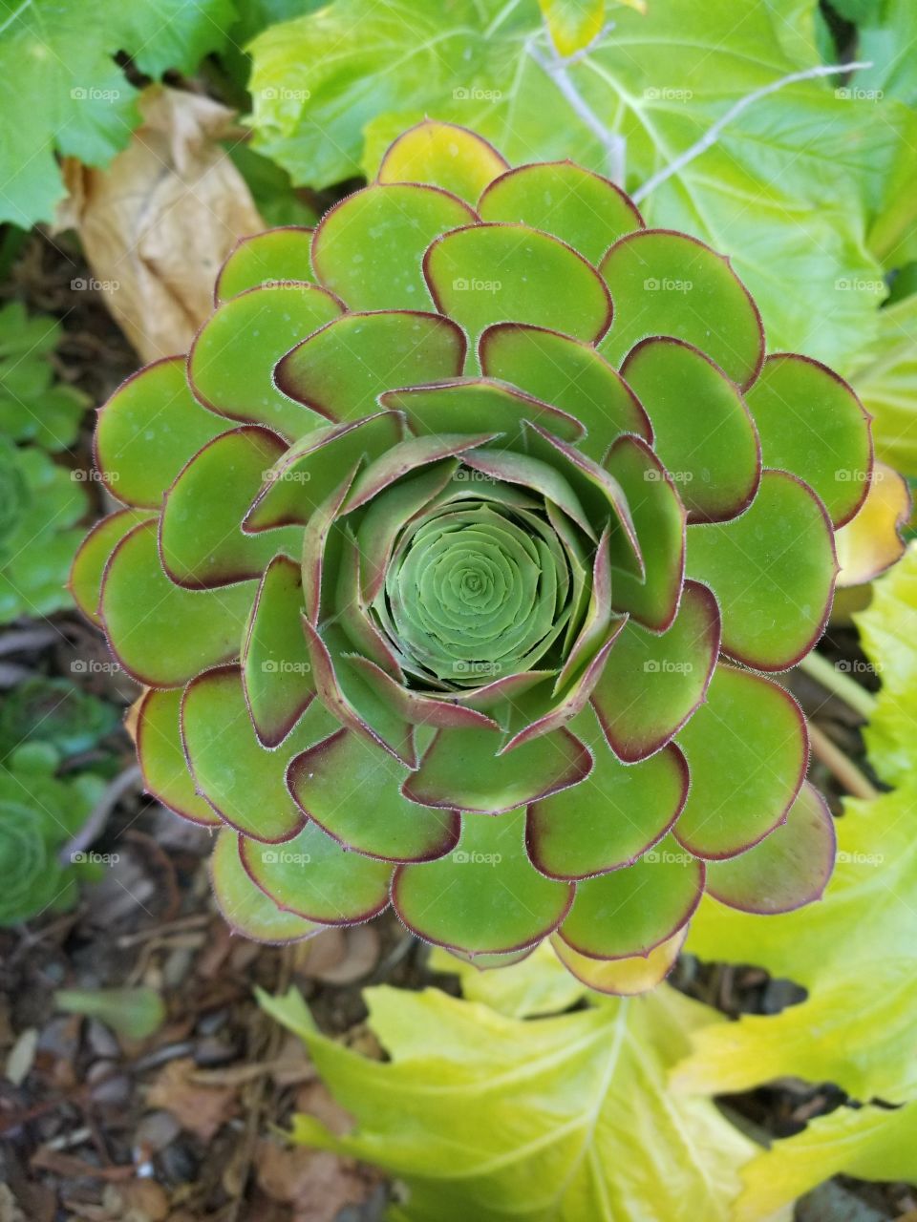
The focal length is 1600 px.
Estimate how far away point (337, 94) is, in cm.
46.6
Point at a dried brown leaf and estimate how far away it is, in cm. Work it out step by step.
Pixel: (161, 221)
Endpoints: (144, 359), (181, 91)
Apparent size = √((181 − 144)² + (359 − 91)²) = 271 px
Real size ≈ 8.7 cm
Distance = focal length × real size ÷ apparent size = 1600 × 8.7 ÷ 271 = 51.4 cm
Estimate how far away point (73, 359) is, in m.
0.577
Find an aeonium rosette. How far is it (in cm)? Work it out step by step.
Pixel: (481, 568)
Endpoints: (396, 140), (586, 978)
Apparent size = √((586 − 396)² + (978 − 140)²) = 859 px
Real size ≈ 18.2 cm
Distance = focal length × real size ÷ apparent size = 1600 × 18.2 ÷ 859 = 33.9 cm
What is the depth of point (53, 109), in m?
0.467
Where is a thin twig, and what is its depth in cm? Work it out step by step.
Pixel: (735, 114)
Endpoints: (632, 195), (869, 60)
Apparent size = √((869 − 632)² + (195 − 60)²) = 273 px
Real size ≈ 7.5 cm
Distance = focal length × real size ÷ apparent size = 1600 × 7.5 ÷ 273 = 44.0 cm
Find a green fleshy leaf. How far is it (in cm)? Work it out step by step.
Pixel: (769, 572)
Endpoints: (764, 670), (774, 472)
Apparent size = √((774 − 764)² + (670 − 472)²) = 198 px
Real size ≈ 4.2 cm
Distance = focal length × real size ÷ apparent size = 1600 × 4.2 ÷ 198 = 33.9 cm
